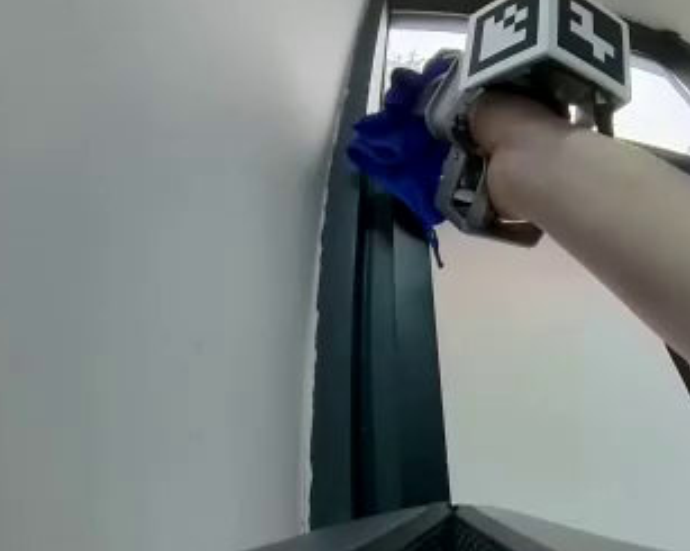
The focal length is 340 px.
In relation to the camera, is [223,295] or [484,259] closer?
[223,295]

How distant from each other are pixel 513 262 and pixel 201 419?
37.1cm

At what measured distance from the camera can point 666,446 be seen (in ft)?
0.729

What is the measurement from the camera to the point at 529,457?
0.836 feet

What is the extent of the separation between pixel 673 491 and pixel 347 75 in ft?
2.159

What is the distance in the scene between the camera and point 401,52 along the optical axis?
81.9 centimetres

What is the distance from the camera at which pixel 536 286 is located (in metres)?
0.356

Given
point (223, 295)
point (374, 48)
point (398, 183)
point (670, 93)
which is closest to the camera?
point (223, 295)

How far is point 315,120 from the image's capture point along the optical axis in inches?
12.77

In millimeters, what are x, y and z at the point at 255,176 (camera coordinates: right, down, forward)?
(-52, -56, 200)

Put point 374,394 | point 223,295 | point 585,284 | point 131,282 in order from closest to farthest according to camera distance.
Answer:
point 131,282
point 223,295
point 374,394
point 585,284

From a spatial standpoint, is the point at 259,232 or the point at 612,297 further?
the point at 612,297

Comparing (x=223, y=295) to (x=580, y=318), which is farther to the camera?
(x=580, y=318)

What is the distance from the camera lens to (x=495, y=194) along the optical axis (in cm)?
20.5

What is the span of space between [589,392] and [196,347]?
0.355m

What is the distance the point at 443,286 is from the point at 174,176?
0.305 m

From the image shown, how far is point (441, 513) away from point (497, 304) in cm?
30.7

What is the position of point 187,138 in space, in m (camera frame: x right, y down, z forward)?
(-0.065, -0.056, 0.138)

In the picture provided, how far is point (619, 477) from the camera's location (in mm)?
220

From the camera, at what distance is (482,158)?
21.5 centimetres

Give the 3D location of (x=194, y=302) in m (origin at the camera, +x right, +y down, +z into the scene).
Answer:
(-0.060, 0.009, 0.136)

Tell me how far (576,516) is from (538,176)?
30.4cm

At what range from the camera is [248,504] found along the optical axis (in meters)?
0.142
